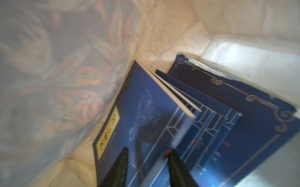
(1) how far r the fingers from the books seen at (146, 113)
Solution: Approximately 0.040 m
